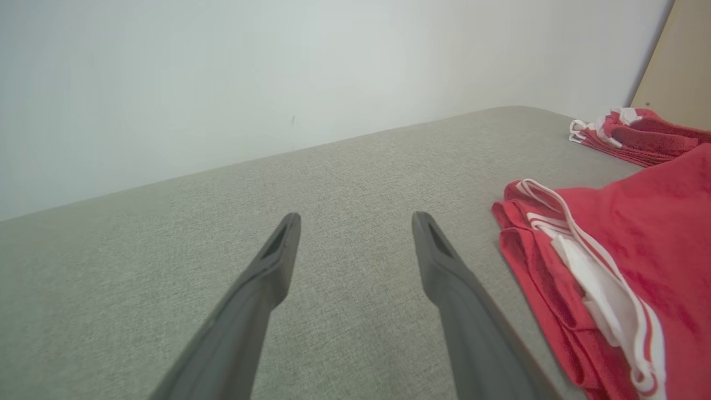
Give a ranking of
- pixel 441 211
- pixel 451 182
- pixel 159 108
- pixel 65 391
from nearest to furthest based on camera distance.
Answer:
pixel 65 391
pixel 441 211
pixel 451 182
pixel 159 108

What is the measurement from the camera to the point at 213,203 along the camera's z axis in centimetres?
27.8

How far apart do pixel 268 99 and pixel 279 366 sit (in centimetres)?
48.8

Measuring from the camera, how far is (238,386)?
2.28 inches

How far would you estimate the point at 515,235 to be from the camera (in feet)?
0.688

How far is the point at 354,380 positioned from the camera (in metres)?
0.140

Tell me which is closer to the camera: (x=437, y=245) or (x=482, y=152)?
(x=437, y=245)

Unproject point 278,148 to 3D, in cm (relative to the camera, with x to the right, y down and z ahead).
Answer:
(-15.7, -10.5, 57.2)

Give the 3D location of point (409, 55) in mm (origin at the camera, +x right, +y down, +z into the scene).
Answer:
(116, -310, 605)

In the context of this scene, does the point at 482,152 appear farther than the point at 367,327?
Yes

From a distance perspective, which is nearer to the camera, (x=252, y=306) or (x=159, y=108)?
(x=252, y=306)

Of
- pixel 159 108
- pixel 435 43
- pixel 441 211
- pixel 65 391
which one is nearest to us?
pixel 65 391

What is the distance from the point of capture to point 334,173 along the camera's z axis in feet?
1.053

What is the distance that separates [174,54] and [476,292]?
0.547 metres

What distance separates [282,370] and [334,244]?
0.322 feet

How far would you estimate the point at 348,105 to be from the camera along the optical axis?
59.7 cm

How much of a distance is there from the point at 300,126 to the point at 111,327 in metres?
0.475

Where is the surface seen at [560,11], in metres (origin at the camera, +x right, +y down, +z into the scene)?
(0.533, -0.491, 0.714)

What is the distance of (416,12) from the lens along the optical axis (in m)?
0.571

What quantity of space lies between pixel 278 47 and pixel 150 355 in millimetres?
499

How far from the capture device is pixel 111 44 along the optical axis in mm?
396

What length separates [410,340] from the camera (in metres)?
0.157

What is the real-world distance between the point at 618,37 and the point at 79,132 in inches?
55.26
